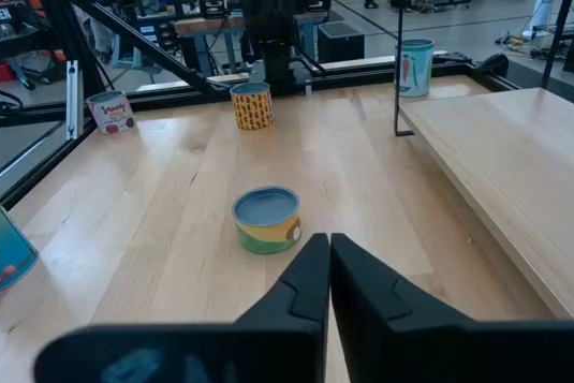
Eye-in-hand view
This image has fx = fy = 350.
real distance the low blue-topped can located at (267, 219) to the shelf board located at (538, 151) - 0.270 m
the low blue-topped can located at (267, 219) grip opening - 0.059 m
